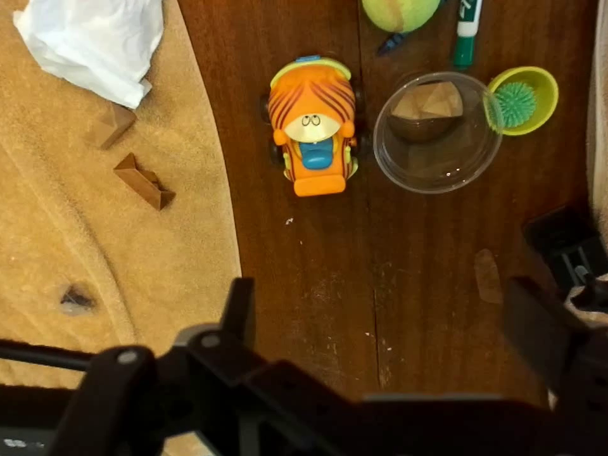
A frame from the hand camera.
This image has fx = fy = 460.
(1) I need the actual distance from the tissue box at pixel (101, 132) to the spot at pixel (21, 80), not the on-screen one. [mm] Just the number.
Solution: not visible
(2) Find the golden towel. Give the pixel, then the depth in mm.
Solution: (158, 253), 562 mm
